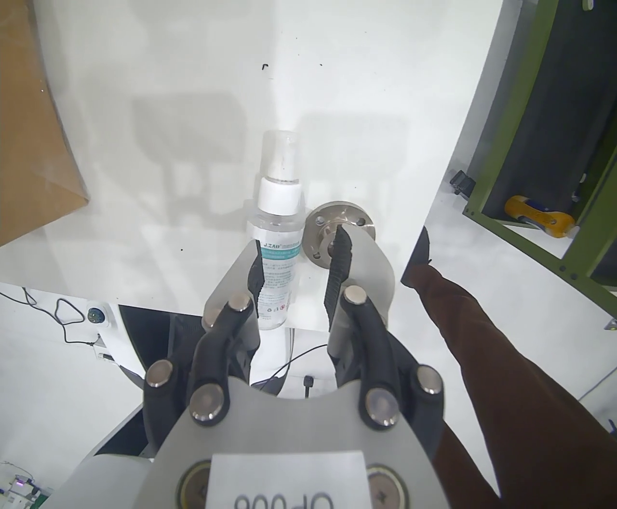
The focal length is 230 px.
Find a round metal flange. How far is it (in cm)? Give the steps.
Position in the image: (322, 221)
Edge pixels: (303, 249), (364, 211)
Apparent size = √((364 − 303)² + (249 − 211)²) = 72 px
Physical size ≈ 5.3 cm
Depth = focal length × physical size ÷ apparent size = 230 × 5.3 ÷ 72 = 16.9 cm
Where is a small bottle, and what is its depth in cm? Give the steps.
Position in the image: (277, 221)
Edge pixels: (247, 230), (302, 230)
Apparent size = 302 − 247 = 55 px
Physical size ≈ 3.6 cm
Depth = focal length × physical size ÷ apparent size = 230 × 3.6 ÷ 55 = 15.1 cm
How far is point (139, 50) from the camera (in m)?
0.128
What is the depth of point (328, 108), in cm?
14.0
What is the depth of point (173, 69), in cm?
13.3
